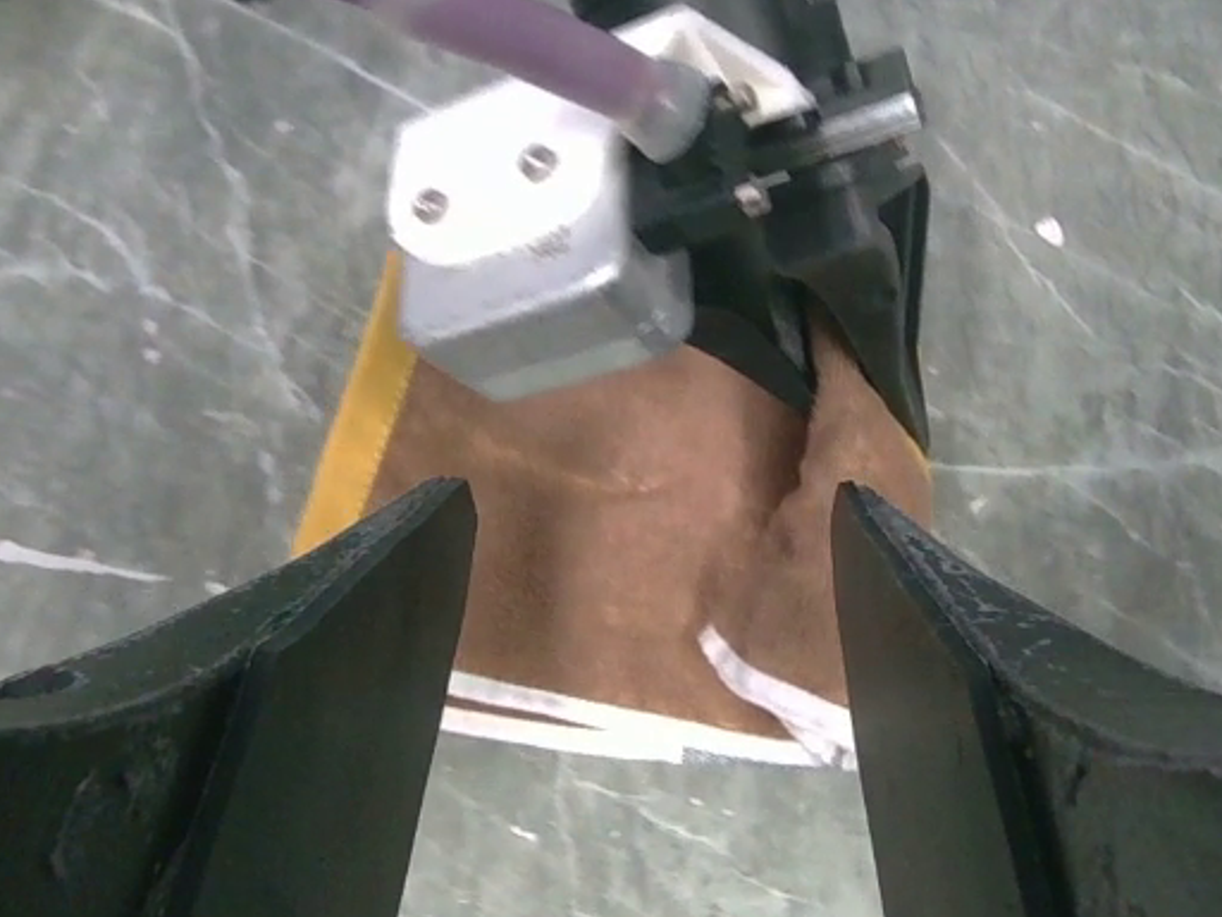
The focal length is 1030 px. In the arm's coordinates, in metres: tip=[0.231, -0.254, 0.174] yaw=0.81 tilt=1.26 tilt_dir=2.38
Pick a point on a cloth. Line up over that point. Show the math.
Cloth: at (652, 631)
Going straight down, the gripper lands at: (670, 645)
Gap right in the picture ≈ -0.006 m
Gap up in the picture ≈ 0.004 m
Picture right, in the arm's axes = (cos(yaw), sin(yaw)) = (cos(0.81), sin(0.81)) = (0.689, 0.724)
Picture up, in the arm's axes = (-sin(yaw), cos(yaw)) = (-0.724, 0.689)
Move = gap right * picture right + gap up * picture up = -0.006 * (0.689, 0.724) + 0.004 * (-0.724, 0.689) = (-0.007, -0.002) m
Goal = tip + move = (0.231, -0.254) + (-0.007, -0.002) = (0.224, -0.256) m
Distance to move = sqrt((-0.007)^2 + (-0.002)^2) = 0.007 m
Lined up before moving (within 0.02 m)? 0.007 < 0.02, so yes
